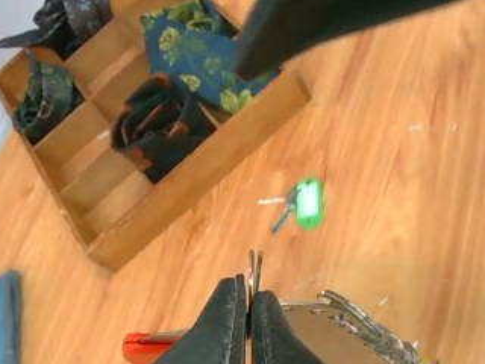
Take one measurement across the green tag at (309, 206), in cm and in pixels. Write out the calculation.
Real span: about 4.6 cm
Edges: (309, 179), (309, 228)
Span in the image = 228 - 179 = 49 px
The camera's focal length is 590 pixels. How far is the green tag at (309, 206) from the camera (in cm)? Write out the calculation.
Depth = focal length * real span / span in the image = 590 * 4.6 / 49 = 55.4 cm
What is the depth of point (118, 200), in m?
0.621
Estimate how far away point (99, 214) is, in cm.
62.5
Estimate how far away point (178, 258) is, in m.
0.563
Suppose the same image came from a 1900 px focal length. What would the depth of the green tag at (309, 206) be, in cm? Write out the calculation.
Depth = focal length * real span / span in the image = 1900 * 4.6 / 49 = 178.4 cm
